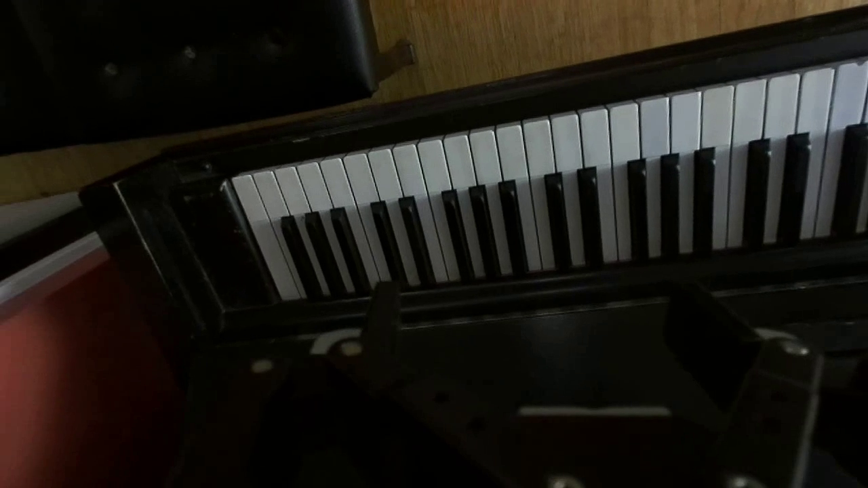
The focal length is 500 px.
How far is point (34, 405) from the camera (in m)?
0.563
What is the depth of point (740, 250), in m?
0.443
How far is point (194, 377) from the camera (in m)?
0.488
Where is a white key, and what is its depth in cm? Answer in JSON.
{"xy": [242, 181], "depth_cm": 48.3}
